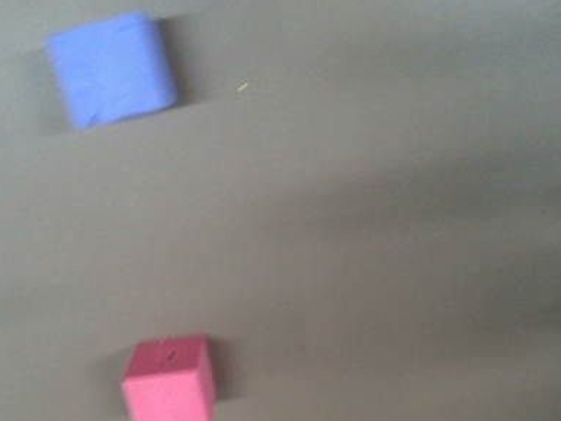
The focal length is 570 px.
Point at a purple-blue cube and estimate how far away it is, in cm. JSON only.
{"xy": [112, 68], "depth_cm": 35.1}
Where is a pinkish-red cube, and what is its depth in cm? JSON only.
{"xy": [170, 389], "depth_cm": 44.2}
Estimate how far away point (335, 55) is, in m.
0.404
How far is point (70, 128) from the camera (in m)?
0.423
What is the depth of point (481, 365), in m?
0.501
